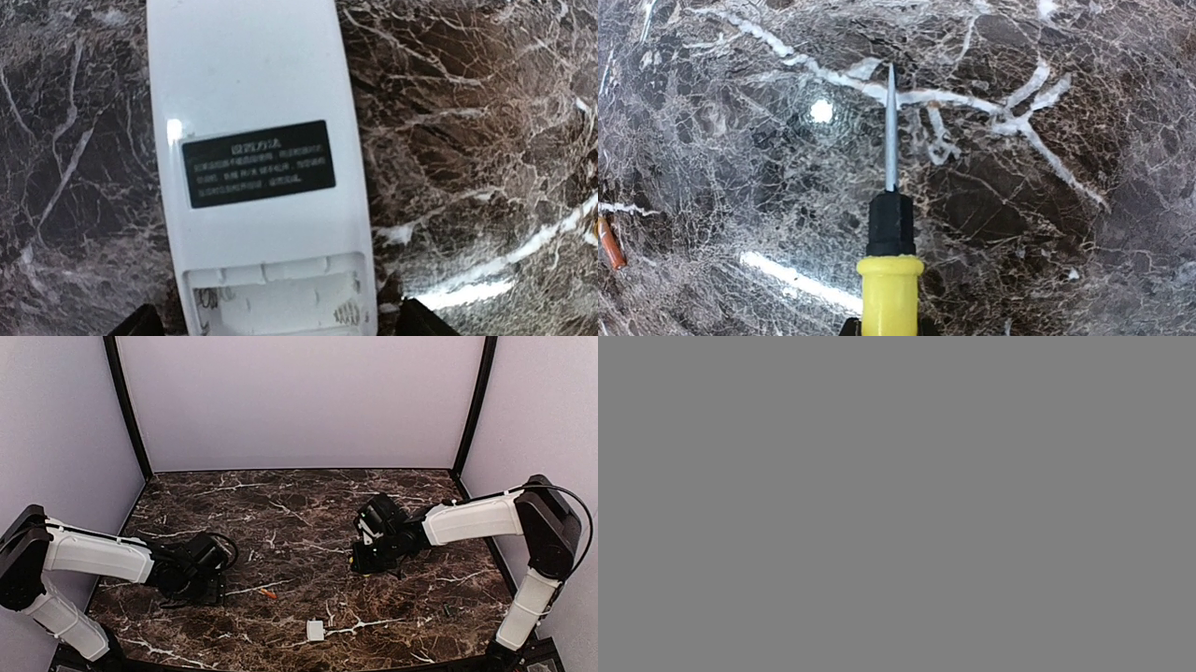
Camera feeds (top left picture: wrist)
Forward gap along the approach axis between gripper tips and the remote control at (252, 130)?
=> Roughly 0.015 meters
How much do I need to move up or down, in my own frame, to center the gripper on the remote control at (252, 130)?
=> Up 0.056 meters
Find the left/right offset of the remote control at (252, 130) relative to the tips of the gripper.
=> Left 0.008 meters
